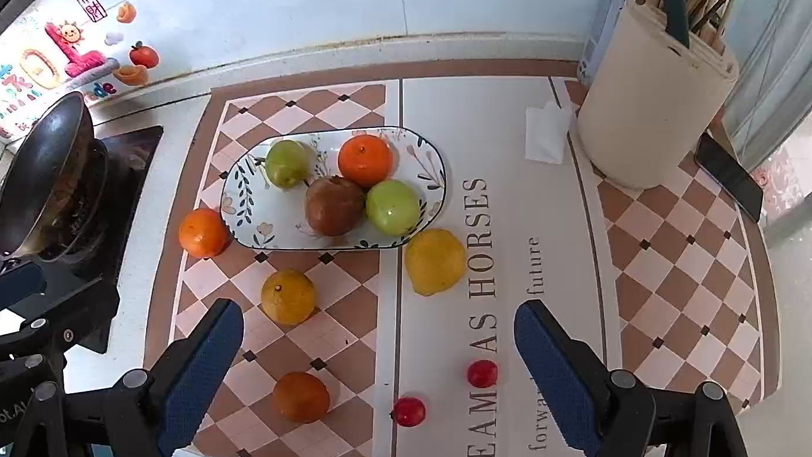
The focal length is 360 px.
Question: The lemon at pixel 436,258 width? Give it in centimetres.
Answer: It's about 5.8 cm across.

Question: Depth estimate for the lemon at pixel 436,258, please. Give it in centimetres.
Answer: Estimated at 32.8 cm.

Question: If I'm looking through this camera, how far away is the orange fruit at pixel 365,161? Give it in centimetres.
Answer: About 39.1 cm.

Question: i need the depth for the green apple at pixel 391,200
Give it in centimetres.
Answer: Estimated at 36.0 cm.

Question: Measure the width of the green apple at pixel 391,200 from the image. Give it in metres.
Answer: Roughly 0.057 m.

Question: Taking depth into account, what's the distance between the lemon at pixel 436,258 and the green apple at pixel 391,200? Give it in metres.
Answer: Close to 0.075 m.

